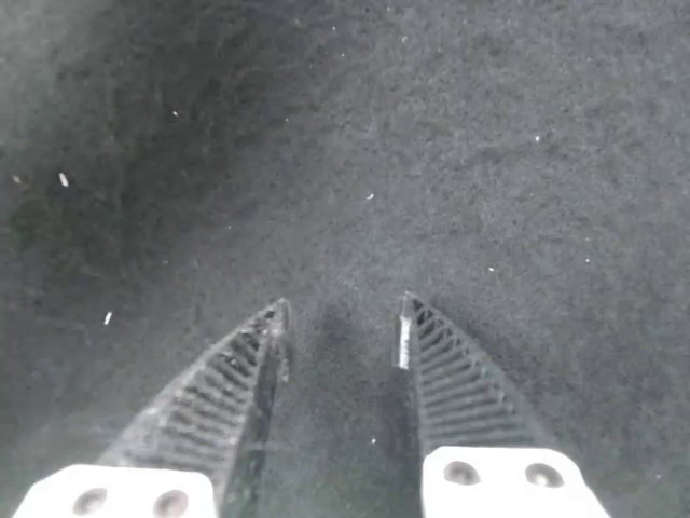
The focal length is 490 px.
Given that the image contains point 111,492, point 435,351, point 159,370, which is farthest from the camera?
point 159,370

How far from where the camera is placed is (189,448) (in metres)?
0.082

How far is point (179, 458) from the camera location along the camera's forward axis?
8.0 cm

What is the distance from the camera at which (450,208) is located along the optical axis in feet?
0.447

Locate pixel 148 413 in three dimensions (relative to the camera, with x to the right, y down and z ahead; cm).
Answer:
(-3.4, 2.9, 8.8)

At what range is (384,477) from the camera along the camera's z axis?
0.428ft

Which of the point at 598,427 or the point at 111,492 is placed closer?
the point at 111,492

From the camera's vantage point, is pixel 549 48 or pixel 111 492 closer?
pixel 111 492

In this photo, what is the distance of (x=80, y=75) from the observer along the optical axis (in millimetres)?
133

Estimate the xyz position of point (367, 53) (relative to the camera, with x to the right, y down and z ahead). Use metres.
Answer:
(0.008, -0.055, 0.138)

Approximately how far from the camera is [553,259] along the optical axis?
137 mm

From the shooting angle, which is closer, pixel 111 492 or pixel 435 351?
pixel 111 492

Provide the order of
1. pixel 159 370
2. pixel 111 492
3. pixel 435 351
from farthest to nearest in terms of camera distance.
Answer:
pixel 159 370 > pixel 435 351 > pixel 111 492

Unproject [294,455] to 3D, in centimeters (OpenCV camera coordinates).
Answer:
(-1.2, 5.4, 13.0)

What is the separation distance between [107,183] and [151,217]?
0.049 feet

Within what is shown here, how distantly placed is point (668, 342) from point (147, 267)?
5.69 inches

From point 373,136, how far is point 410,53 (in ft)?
0.085

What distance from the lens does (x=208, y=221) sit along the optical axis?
0.133m

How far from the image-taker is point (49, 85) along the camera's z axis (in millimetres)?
133

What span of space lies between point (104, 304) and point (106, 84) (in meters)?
0.060

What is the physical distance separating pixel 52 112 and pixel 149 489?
0.106 meters

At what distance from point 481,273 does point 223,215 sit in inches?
2.85

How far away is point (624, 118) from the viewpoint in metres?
0.140
